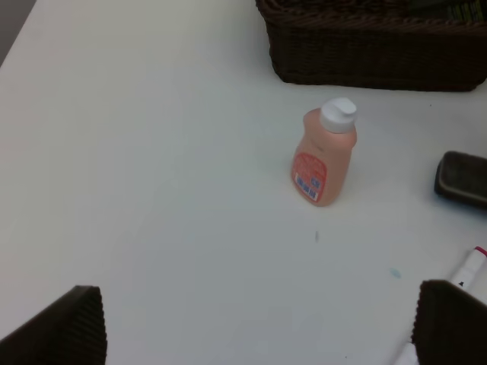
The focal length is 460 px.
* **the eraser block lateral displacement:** Right 204mm.
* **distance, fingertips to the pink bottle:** 267mm.
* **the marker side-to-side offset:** Right 183mm.
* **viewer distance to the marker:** 395mm.
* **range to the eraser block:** 447mm.
